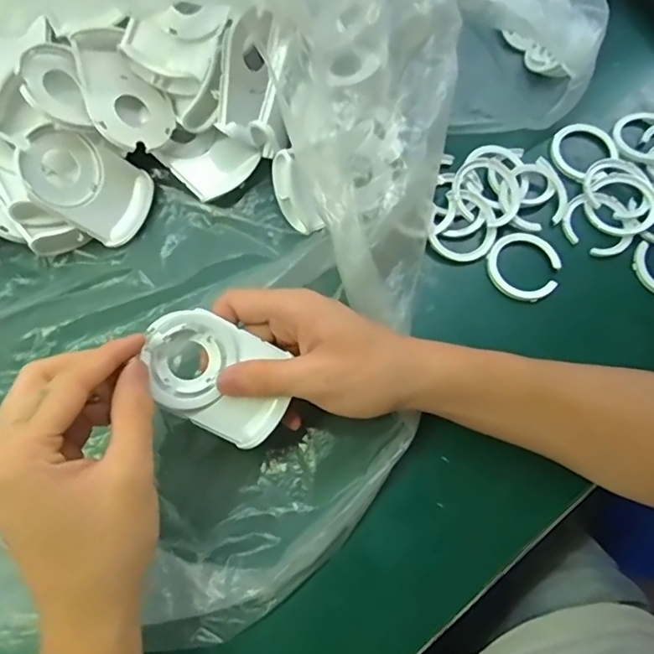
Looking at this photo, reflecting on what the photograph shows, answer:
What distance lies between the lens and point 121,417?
25.2 cm

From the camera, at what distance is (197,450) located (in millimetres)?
326

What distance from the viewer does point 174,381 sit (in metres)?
0.298

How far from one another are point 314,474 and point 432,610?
101 millimetres

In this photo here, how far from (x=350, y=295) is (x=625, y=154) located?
9.81 inches

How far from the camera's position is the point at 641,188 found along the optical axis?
41.4 cm

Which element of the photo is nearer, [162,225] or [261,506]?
[261,506]

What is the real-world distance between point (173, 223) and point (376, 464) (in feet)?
0.717

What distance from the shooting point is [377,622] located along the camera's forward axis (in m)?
0.312

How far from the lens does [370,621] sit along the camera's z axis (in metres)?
0.312

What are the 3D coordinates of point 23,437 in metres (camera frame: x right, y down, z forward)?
(-0.125, 0.046, 0.228)

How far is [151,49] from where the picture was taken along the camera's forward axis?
0.364m

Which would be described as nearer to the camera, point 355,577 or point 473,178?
point 355,577

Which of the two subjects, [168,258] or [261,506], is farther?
[168,258]

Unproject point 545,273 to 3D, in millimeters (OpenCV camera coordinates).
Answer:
(155, -38, 391)

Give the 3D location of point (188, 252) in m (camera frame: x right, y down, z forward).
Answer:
(-0.097, -0.052, 0.385)

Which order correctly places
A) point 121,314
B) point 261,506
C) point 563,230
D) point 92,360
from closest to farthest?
point 92,360 < point 261,506 < point 121,314 < point 563,230

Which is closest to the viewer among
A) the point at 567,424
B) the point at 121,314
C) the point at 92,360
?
the point at 92,360

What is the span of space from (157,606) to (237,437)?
0.098 m

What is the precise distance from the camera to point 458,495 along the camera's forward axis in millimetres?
333

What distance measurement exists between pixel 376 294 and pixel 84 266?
0.659ft

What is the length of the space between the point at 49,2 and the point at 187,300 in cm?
20.8

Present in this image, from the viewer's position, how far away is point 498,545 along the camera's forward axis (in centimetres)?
32.4
